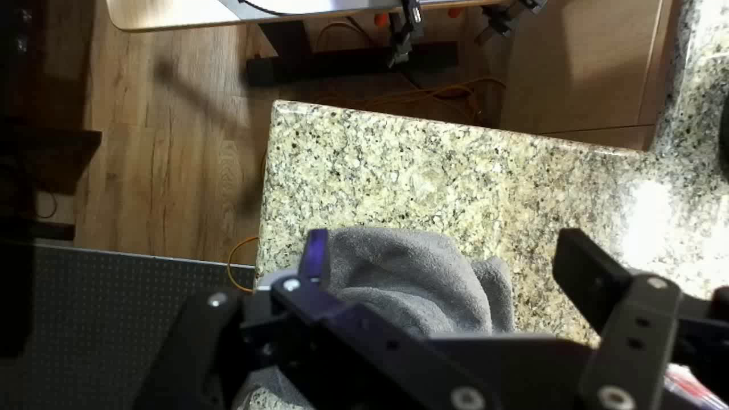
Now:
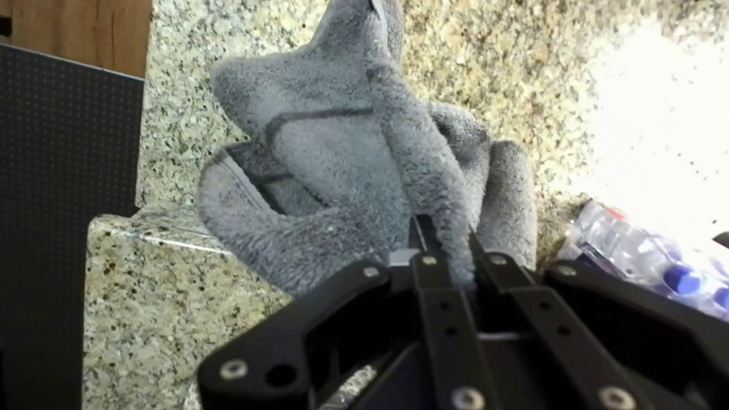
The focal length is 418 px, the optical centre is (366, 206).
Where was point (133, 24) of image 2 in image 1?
[182, 217]
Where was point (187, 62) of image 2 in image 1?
hidden
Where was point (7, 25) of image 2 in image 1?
[72, 231]
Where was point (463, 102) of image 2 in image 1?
[525, 304]
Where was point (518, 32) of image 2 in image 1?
hidden
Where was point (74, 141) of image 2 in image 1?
[125, 326]
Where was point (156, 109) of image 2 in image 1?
hidden
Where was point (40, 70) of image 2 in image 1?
[98, 266]
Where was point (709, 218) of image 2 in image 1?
out of view
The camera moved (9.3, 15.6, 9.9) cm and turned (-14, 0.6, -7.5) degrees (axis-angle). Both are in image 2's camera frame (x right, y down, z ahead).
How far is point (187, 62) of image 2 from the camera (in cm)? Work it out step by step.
Match in image 1: hidden, so can't triangulate
Depth by eye ≈ 51.3 cm
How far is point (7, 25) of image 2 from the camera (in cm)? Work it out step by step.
Match in image 1: (72, 231)
Lens distortion: small
With the camera's turn undone = (72, 231) rotated by (14, -0.6, 7.5) degrees = (63, 87)
Shift in y = 87 − 25 = 62 px
Pixels from centre = 87 − 206 = -119 px
Depth = (focal length × move down − pixels from centre × move ahead) ÷ shift = (418 × 15.6 − (-119) × 9.9) ÷ 62 = (6520.8 − (-1178.1)) ÷ 62 = 7698.9 ÷ 62 = 124.2 cm
